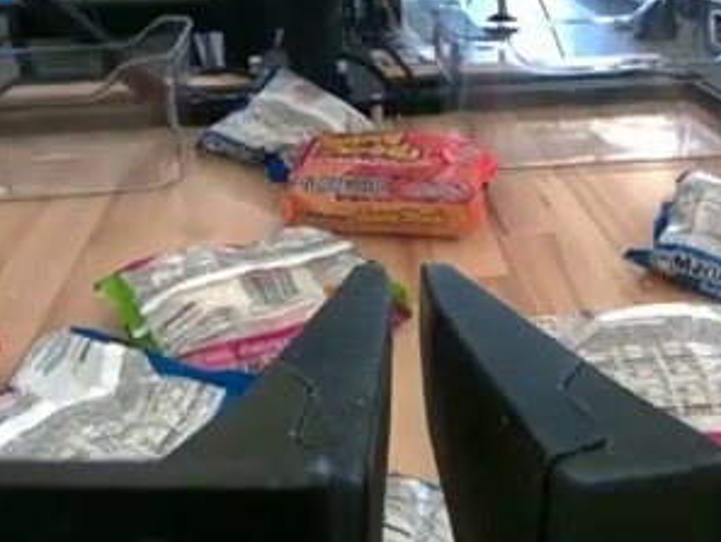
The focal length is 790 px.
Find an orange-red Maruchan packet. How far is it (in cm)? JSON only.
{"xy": [377, 181], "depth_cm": 52.7}
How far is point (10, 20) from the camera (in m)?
0.792
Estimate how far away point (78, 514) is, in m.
0.035
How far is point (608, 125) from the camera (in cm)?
70.6
